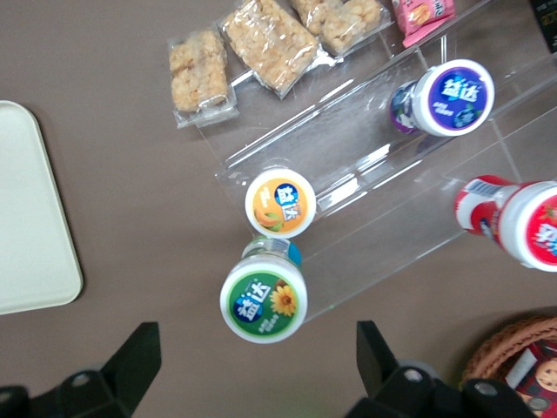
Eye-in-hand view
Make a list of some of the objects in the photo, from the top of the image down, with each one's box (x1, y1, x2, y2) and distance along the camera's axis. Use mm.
1. clear plastic tray: [200, 0, 557, 319]; 427 mm
2. blue-lidded white bottle: [390, 59, 494, 137]; 243 mm
3. white plastic tray: [0, 101, 83, 314]; 443 mm
4. red and white bottle: [455, 175, 557, 272]; 200 mm
5. green-lidded white bottle: [220, 237, 307, 344]; 210 mm
6. brown wicker basket: [462, 317, 557, 382]; 409 mm

